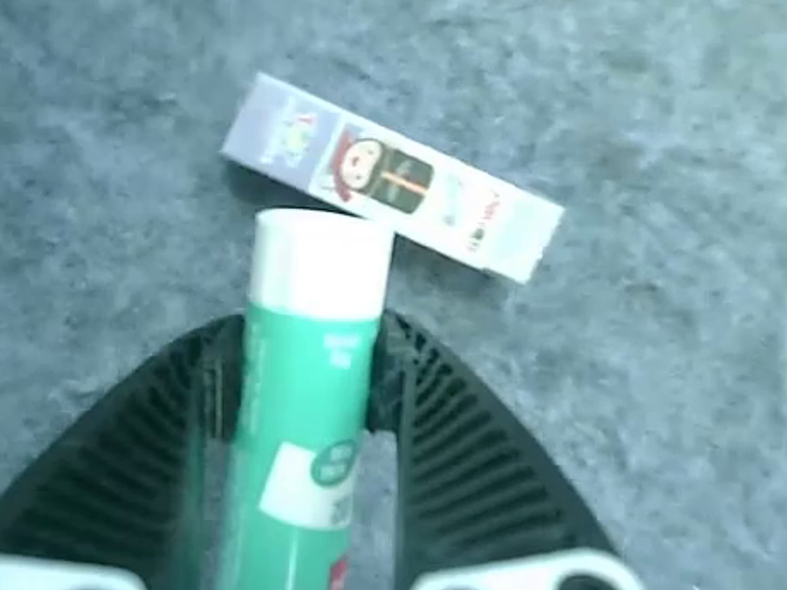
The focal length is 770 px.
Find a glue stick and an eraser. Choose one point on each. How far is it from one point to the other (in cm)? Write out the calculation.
Glue stick: at (298, 467), depth ≈ 11.0 cm
Eraser: at (392, 190), depth ≈ 13.6 cm
Offset across the image ≈ 4.2 cm
Depth offset = 13.6 - 11.0 = 2.6 cm
Distance = √(offset across the image² + depth offset²) = √(4.2² + 2.6²) = 4.9 cm
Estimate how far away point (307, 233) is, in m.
0.11
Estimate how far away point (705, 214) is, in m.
0.15
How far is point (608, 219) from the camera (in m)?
0.15
